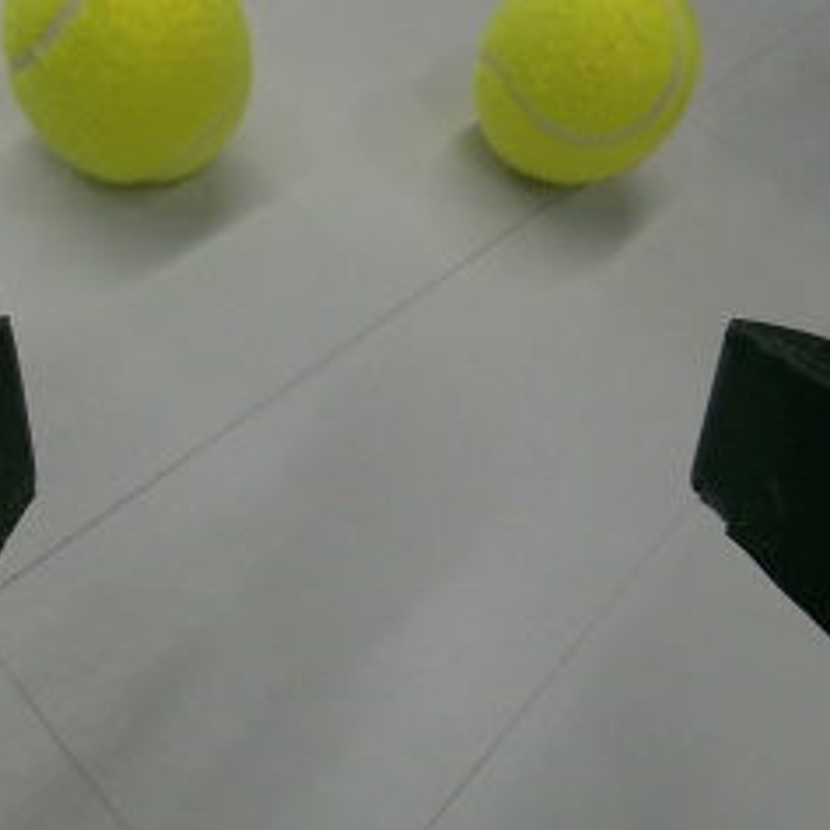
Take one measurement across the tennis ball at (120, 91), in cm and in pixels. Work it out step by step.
Physical size ≈ 5.9 cm
Edge pixels: (15, 91), (246, 91)
Apparent size = 246 − 15 = 231 px
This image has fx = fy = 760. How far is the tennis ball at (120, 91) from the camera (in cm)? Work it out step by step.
Distance = focal length × physical size / apparent size = 760 × 5.9 / 231 = 19.4 cm
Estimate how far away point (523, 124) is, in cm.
22.7
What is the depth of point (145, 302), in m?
0.203
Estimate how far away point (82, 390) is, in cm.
18.6
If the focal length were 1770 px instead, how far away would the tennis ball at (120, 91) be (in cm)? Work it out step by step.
Distance = focal length × physical size / apparent size = 1770 × 5.9 / 231 = 45.2 cm
